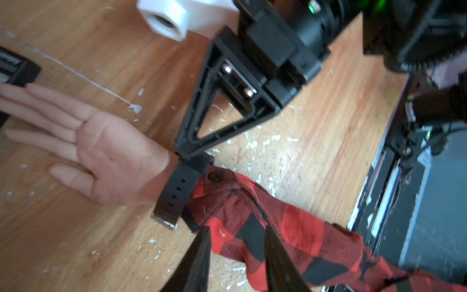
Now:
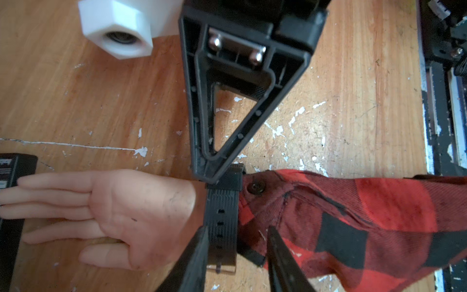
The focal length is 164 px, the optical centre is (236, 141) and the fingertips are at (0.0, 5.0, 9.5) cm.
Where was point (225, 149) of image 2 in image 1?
[203, 140]
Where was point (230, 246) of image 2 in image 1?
[178, 207]
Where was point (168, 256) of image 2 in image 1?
[126, 198]
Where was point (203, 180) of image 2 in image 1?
[180, 154]
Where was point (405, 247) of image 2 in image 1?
[294, 260]
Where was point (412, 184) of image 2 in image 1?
[318, 221]
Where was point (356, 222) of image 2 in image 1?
[270, 229]
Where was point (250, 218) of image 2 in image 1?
[200, 195]
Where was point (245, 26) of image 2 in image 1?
[248, 70]
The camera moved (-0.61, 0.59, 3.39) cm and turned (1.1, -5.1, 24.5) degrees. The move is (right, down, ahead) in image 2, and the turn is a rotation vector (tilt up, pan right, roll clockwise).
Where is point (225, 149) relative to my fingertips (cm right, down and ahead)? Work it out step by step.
In image 1: (203, 140)
Lens distortion: small
With the camera's turn undone = (203, 140) rotated by (-1.1, 5.1, -24.5) degrees = (221, 154)
Parallax in y = 154 - 149 = 5 px, too small to triangulate
Estimated depth ~ 9.8 cm
Right of the camera = (x - centre x) * depth / focal length = (225 - 236) * 9.8 / 164 = -0.7 cm
Down from the camera = (y - centre y) * depth / focal length = (149 - 141) * 9.8 / 164 = 0.5 cm
From the fingertips = (right, down, depth) - fingertips = (-0.7, 0.5, 9.8) - (0.0, 5.0, 9.5) = (-0.7, -4.5, 0.3) cm
Would the fingertips close on that exact spot? no
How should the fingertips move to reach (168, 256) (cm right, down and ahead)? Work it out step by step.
In image 1: (126, 198)
Lens distortion: small, but non-square pixels can throw off triangulation
Estimated depth ~ 13.4 cm
Right of the camera ~ -5.6 cm
Down from the camera ~ 8.8 cm
From the fingertips = (right, down, depth) - fingertips = (-5.6, 8.8, 13.4) - (0.0, 5.0, 9.5) = (-5.6, 3.8, 3.9) cm
Would the fingertips close on that exact spot? no
